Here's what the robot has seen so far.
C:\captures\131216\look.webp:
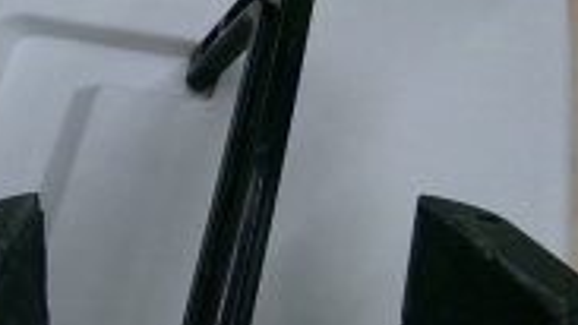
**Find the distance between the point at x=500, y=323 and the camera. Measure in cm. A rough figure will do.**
9 centimeters.

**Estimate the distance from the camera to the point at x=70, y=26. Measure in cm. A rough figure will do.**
17 centimeters.

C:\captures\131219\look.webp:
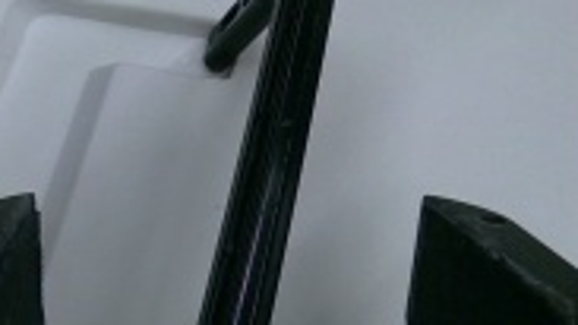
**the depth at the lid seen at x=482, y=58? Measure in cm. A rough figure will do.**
18 centimeters.

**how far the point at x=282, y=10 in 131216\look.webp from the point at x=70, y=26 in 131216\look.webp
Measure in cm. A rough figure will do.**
7 centimeters.

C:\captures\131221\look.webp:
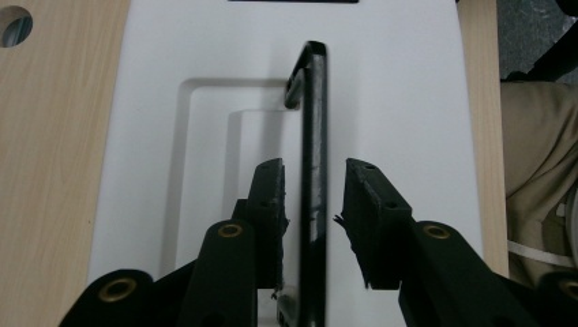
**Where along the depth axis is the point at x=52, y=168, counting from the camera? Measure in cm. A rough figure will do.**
29 centimeters.

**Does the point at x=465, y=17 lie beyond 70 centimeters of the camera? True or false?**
False.

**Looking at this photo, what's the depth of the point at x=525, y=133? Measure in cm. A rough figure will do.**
37 centimeters.

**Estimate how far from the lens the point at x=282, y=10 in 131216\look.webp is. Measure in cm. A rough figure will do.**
13 centimeters.

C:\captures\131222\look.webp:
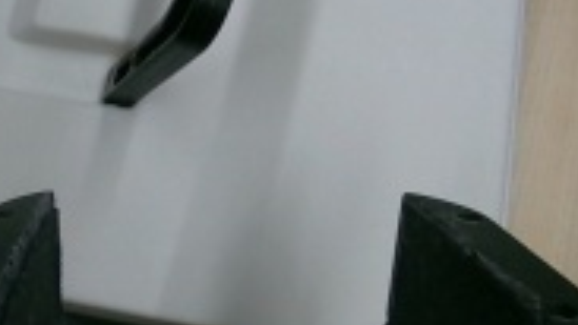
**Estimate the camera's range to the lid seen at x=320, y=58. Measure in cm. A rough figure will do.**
16 centimeters.

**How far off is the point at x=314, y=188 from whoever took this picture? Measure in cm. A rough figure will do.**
15 centimeters.

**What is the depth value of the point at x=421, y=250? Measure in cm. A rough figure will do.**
10 centimeters.

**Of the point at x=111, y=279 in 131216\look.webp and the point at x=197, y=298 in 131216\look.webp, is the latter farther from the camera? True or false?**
False.

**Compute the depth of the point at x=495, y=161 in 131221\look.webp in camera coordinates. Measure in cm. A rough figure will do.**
28 centimeters.

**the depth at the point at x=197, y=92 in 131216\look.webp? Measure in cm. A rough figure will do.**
17 centimeters.

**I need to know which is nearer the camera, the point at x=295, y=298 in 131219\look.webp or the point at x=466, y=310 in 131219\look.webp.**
The point at x=466, y=310 in 131219\look.webp.

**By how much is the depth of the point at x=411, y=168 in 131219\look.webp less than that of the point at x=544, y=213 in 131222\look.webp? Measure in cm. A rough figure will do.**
15 centimeters.

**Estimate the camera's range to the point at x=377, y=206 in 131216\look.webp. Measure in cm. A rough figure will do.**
16 centimeters.

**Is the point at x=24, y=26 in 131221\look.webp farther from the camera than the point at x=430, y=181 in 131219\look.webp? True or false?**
True.

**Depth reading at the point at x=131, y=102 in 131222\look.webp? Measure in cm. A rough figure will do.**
15 centimeters.

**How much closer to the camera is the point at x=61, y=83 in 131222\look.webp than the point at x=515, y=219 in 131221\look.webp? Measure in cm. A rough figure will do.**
21 centimeters.

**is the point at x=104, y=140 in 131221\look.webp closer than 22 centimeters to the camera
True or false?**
False.

